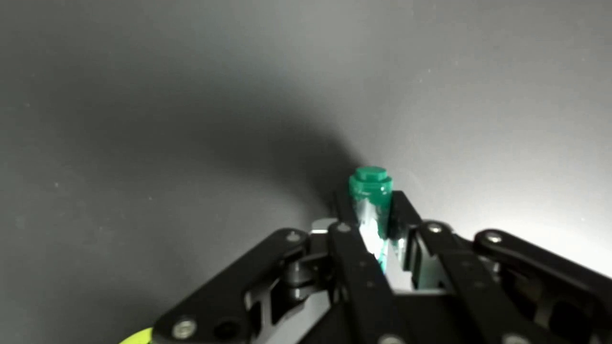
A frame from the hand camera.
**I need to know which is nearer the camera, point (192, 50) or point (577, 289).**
Point (577, 289) is closest.

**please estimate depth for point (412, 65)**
The camera is 17.3 cm from point (412, 65).

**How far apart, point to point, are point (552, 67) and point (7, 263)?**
About 29.1 cm.

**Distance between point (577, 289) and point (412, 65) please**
Roughly 11.7 cm in a straight line.

